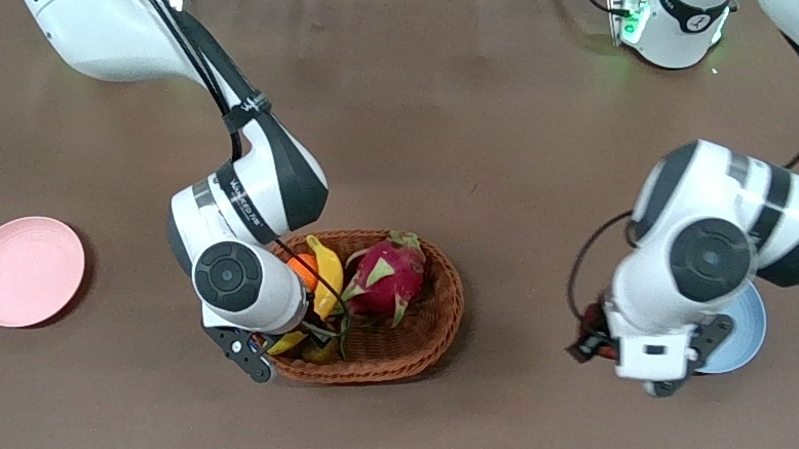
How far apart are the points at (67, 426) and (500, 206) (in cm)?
79.5
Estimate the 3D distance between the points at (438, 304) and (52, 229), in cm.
67.4
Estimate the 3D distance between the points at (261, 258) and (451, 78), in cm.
73.5
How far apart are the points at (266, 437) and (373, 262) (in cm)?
32.0
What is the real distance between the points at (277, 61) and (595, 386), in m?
0.833
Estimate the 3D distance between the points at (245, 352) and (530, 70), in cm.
79.7
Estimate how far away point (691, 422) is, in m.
1.046
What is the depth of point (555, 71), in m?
1.284
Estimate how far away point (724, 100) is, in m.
1.249
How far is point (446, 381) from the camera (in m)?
1.080
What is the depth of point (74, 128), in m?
1.254
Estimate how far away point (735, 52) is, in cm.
128.3
